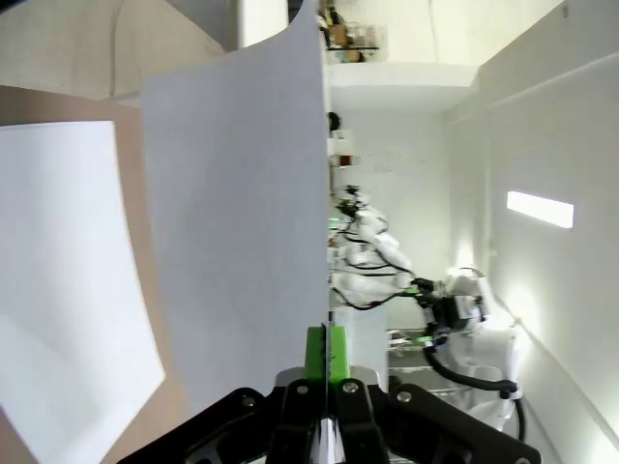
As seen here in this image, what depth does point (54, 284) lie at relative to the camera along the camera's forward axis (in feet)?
0.745

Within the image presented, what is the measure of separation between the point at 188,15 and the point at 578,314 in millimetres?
3510

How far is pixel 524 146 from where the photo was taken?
8.550 feet

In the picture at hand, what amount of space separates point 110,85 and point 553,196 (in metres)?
3.029

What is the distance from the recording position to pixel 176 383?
409mm

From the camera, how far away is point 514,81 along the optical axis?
2.528 m

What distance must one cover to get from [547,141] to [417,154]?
296.9cm

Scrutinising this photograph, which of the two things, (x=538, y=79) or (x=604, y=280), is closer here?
(x=604, y=280)

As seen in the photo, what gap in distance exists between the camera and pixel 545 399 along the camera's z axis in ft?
7.477

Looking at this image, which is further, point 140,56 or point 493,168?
point 493,168

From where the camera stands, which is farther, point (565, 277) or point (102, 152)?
point (565, 277)

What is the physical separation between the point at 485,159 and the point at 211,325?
163.41 inches

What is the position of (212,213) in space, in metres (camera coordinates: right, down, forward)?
(-0.052, -0.012, 0.190)

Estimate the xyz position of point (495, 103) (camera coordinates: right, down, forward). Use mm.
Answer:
(1951, -1341, 3046)

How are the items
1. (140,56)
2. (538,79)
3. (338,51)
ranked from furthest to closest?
(338,51), (538,79), (140,56)

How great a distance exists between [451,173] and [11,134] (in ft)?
18.531

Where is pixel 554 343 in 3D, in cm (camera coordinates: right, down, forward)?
(204.1, 89.6, 224.8)

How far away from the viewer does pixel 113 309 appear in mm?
303

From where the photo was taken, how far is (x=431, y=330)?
2.112 ft

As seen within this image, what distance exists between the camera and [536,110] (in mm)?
2274

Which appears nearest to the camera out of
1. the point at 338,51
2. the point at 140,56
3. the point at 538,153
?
the point at 140,56

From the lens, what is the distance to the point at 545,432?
7.143 ft

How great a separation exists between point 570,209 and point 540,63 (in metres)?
1.132
